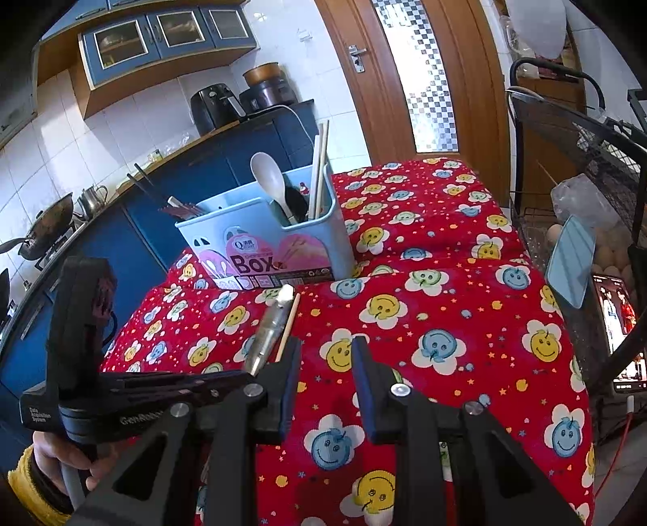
<question>If I'm looking through this camera, how far away is the white plastic spoon located at <269, 178>? Use a full sentence.</question>
<answer>Seen from the camera, the white plastic spoon located at <269, 178> lies at a depth of 24.5 centimetres.</answer>
<question>Estimate the camera's range to the light-blue utensil box located at <263, 239>. Use a full sentence.</question>
<answer>The depth of the light-blue utensil box located at <263, 239> is 23.8 centimetres.</answer>
<question>Now find how far the white plastic spoon located at <269, 178> is from the light-blue utensil box located at <263, 239>. Use a full sentence.</question>
<answer>A straight line from the light-blue utensil box located at <263, 239> to the white plastic spoon located at <269, 178> would be 6.9 centimetres long.</answer>
<question>Who's closer to the camera, the spot at pixel <435, 325> or the spot at pixel <298, 494>? Use a full sentence.</question>
<answer>Between the spot at pixel <435, 325> and the spot at pixel <298, 494>, the one more in the foreground is the spot at pixel <298, 494>.</answer>
<question>Is the spot at pixel <181, 363> more distant from the camera than 10 centimetres? True or false?</question>
<answer>true</answer>
<question>Please tell me the depth of the spot at pixel <202, 418> as seen from the camera. Use a full sentence.</question>
<answer>Along the camera's viewing axis, the spot at pixel <202, 418> is 6.7 centimetres out.</answer>
<question>what is distance of the spot at pixel <368, 255> to the camera
Use a full sentence.</question>
<answer>From the lens, the spot at pixel <368, 255> is about 29.1 centimetres away.</answer>
<question>distance camera the spot at pixel <337, 320>
Use a full sentence.</question>
<answer>The camera is separated from the spot at pixel <337, 320> by 21.3 centimetres.</answer>
